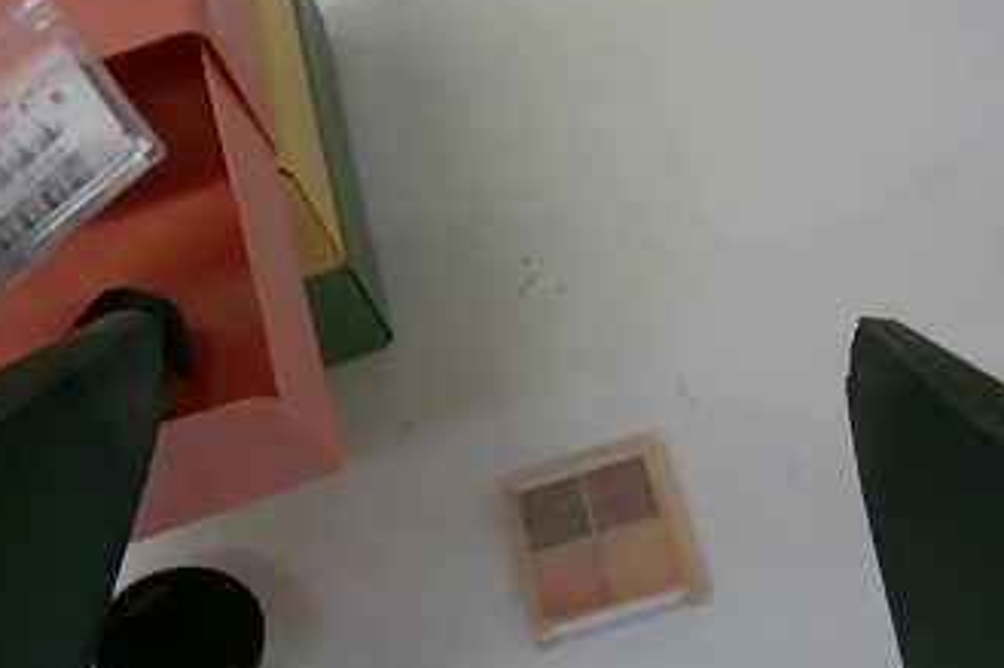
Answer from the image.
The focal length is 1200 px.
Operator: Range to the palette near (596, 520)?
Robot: 18.4 inches
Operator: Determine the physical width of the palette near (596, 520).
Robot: 2.7 inches
